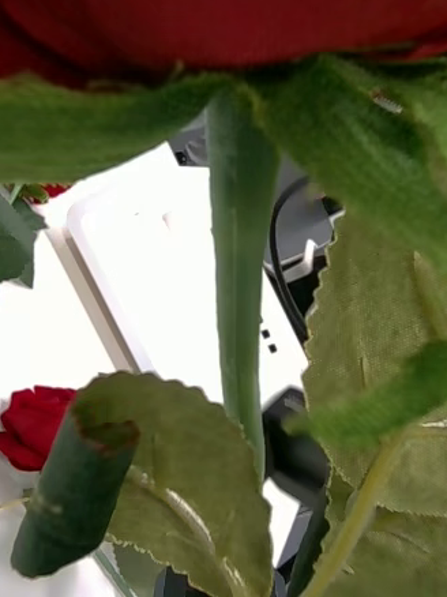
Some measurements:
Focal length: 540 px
In this picture, how far from the camera is the point at (x=175, y=345)?
28.2 in
What's the camera's distance to the point at (x=102, y=555)?
18.7 in
Does the point at (x=59, y=596) sit beyond the 8 in mark from the camera?
Yes
what depth is the point at (x=40, y=286) at
21.7 in
Estimate, in the real 3D scene, the distance from the point at (x=112, y=359) to the point at (x=42, y=386).
5.4 in
